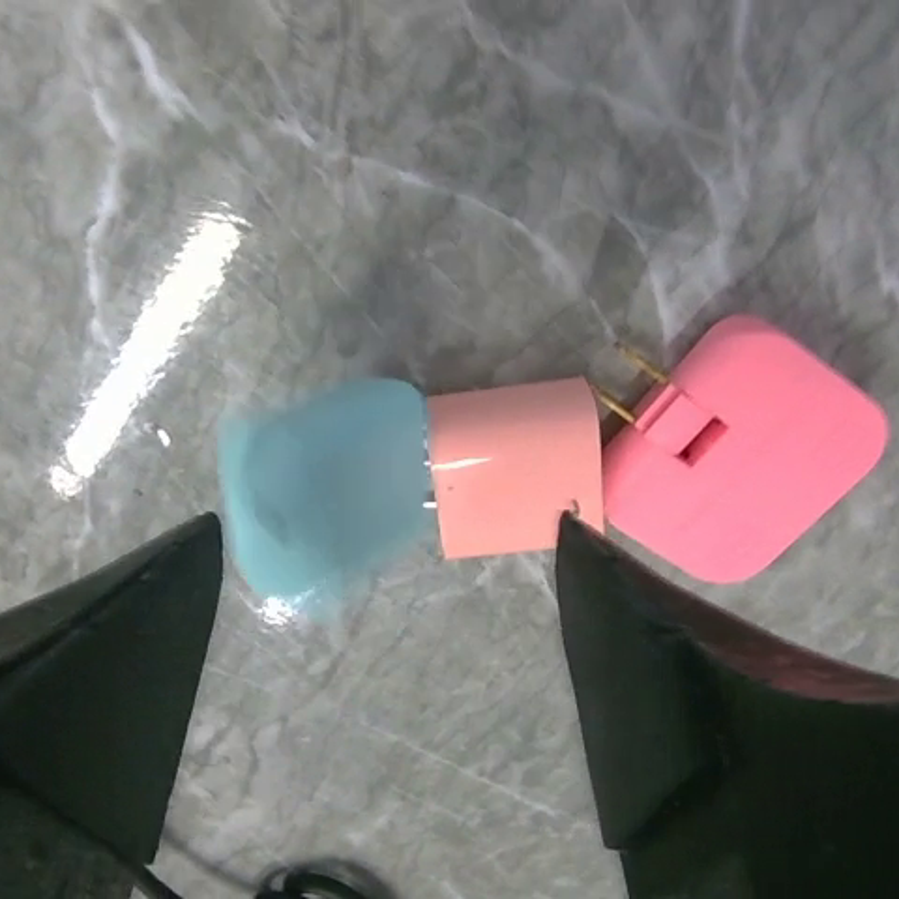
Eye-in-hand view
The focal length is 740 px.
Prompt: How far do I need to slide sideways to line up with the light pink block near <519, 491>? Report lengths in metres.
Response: right by 0.03 m

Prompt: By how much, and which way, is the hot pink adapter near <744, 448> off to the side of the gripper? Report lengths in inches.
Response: right by 4 in

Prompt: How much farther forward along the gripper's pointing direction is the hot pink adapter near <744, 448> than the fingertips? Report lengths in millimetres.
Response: 39 mm

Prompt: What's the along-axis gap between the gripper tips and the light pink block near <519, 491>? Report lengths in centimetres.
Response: 3 cm

